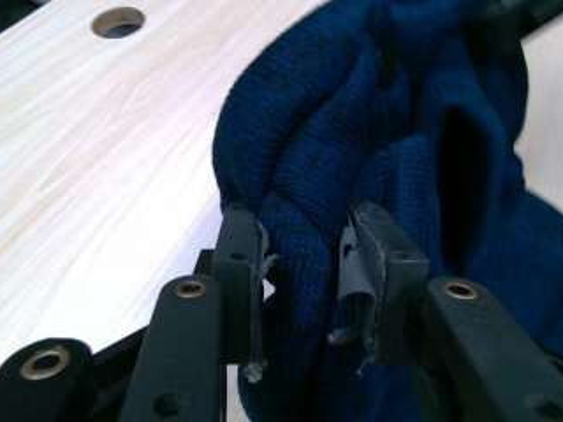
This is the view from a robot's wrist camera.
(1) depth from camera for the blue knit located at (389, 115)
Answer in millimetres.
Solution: 123
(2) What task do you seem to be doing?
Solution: I seem to be gripping and handling a piece of fabric over a table, perhaps to lift or fold it.
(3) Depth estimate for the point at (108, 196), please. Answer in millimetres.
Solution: 254
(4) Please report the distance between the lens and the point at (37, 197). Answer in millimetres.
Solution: 253
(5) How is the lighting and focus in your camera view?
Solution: The scene is brightly lit with a washed-out area on the left, and the centre is fairly sharp while the upper right is blurry.
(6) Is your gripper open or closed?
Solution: It is partly closed, with material bunched between its two fingers.
